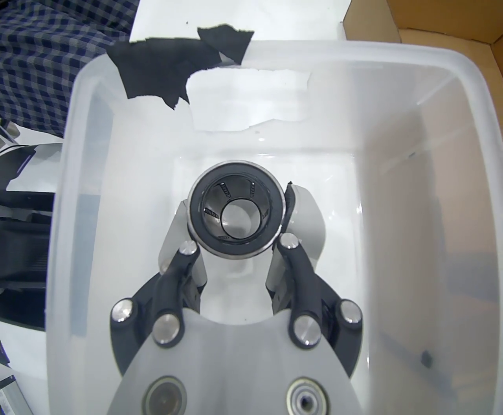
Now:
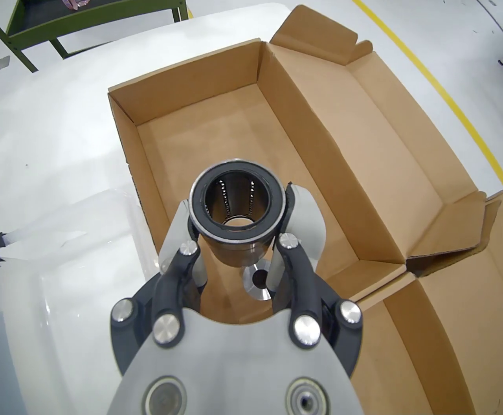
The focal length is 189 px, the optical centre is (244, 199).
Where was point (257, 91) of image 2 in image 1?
[490, 54]
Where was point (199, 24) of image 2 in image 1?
out of view
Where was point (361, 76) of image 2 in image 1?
out of view
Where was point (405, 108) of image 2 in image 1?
out of view
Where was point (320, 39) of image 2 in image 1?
out of view
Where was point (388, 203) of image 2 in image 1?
out of view
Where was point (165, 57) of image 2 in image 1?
out of view
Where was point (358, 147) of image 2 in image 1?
out of view
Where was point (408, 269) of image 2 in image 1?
out of view
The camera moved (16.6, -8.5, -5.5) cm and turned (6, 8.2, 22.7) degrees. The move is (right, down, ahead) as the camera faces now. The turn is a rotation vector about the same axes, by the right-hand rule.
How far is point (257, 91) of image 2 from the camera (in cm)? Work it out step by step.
In image 1: (490, 54)
Lens distortion: too large to triangulate
Depth ≈ 29.3 cm
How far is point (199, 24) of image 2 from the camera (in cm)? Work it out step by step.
In image 1: out of view, so can't triangulate
Depth ≈ 33.6 cm
